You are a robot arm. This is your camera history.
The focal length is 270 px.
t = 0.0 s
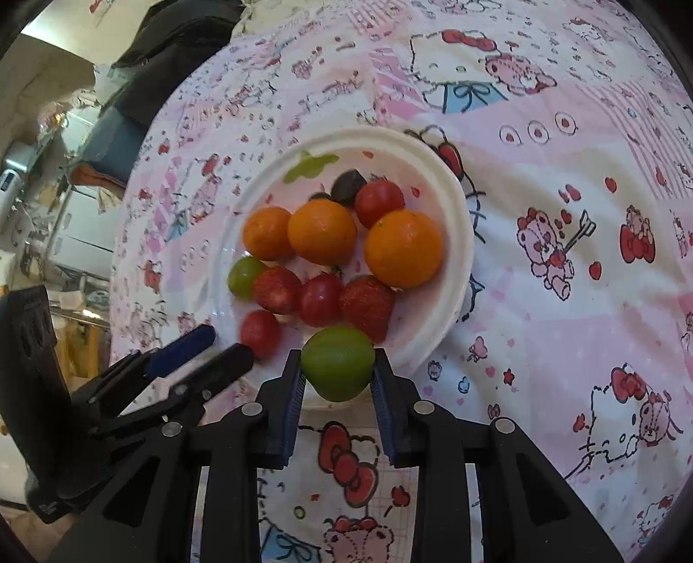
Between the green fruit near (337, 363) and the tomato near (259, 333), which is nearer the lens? the green fruit
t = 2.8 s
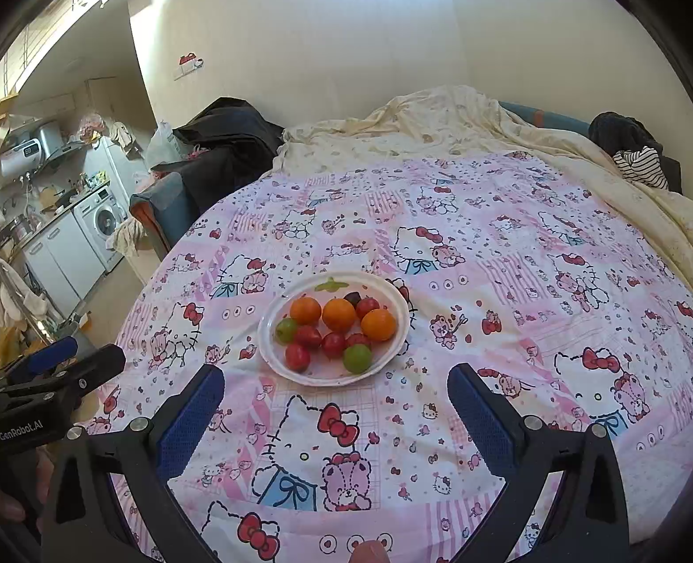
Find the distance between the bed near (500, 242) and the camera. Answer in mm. 414 mm
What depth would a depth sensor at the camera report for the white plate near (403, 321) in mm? 332 mm
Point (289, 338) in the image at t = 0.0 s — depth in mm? 184 mm
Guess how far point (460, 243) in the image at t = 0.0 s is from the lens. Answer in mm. 130 mm
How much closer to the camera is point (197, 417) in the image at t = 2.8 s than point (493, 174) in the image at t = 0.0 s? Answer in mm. 51 mm
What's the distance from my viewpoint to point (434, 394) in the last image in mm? 247 mm
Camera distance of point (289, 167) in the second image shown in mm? 1017 mm
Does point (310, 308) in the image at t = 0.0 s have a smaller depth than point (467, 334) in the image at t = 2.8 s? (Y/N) Y
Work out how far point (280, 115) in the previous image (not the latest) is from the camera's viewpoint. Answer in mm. 252 mm
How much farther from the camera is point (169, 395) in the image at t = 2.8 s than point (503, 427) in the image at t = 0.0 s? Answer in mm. 217 mm
